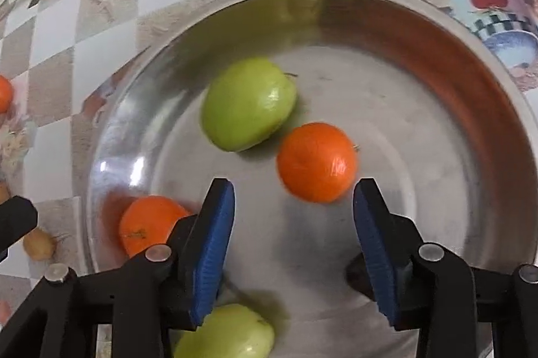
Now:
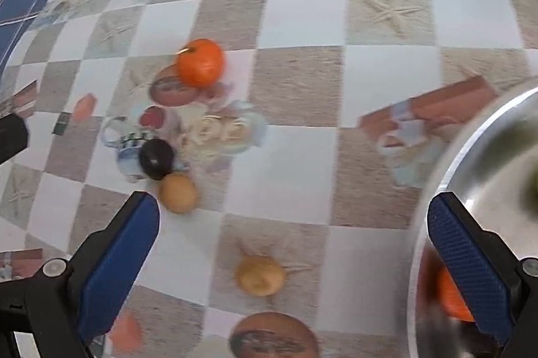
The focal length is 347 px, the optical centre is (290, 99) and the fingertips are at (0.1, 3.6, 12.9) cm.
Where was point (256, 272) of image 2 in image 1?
[29, 244]
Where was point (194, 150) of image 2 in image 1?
[6, 162]
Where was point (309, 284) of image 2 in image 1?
[72, 247]
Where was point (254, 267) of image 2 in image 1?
[27, 240]
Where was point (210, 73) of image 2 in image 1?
[1, 101]
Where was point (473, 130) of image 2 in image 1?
[119, 92]
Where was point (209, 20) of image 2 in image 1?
[6, 55]
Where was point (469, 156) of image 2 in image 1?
[131, 114]
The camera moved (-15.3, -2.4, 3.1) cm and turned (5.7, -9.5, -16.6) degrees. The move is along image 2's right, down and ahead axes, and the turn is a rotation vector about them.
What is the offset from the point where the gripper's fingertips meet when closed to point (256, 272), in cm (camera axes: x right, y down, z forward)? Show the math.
In image 1: (29, 244)
Lens distortion: too large to triangulate
Estimated depth ≈ 16.0 cm
Right of the camera ≈ -1.7 cm
Down from the camera ≈ 8.8 cm
Offset = (right, down, depth) - fingertips = (-1.7, 8.8, 16.0) - (0.1, 3.6, 12.9) = (-1.8, 5.2, 3.1) cm
Is that point where the fingertips would close? no
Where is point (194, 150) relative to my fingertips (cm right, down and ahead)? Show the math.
In image 1: (6, 162)
Lens distortion: too large to triangulate
Estimated depth ≈ 22.9 cm
Right of the camera ≈ -6.6 cm
Down from the camera ≈ 3.5 cm
Offset = (right, down, depth) - fingertips = (-6.6, 3.5, 22.9) - (0.1, 3.6, 12.9) = (-6.7, -0.1, 10.0) cm
Is that point where the fingertips would close? no
